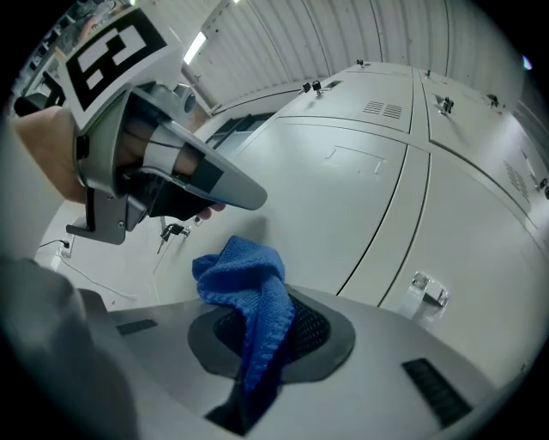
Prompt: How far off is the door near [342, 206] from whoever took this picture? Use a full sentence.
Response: The door near [342, 206] lies at roughly 11.5 cm from the camera.

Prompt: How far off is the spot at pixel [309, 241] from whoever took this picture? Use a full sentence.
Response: The spot at pixel [309, 241] lies at roughly 11.5 cm from the camera.

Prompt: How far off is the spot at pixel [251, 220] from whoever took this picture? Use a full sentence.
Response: The spot at pixel [251, 220] lies at roughly 15.4 cm from the camera.

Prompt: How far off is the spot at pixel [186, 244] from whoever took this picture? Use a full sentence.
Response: The spot at pixel [186, 244] lies at roughly 19.2 cm from the camera.

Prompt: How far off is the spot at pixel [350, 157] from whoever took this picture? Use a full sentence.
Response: The spot at pixel [350, 157] lies at roughly 13.4 cm from the camera.

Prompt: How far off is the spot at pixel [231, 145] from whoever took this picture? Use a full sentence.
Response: The spot at pixel [231, 145] lies at roughly 227.7 cm from the camera.

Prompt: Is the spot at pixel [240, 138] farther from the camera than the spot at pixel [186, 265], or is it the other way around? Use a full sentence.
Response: Of the spot at pixel [240, 138] and the spot at pixel [186, 265], the camera is farther from the spot at pixel [240, 138].

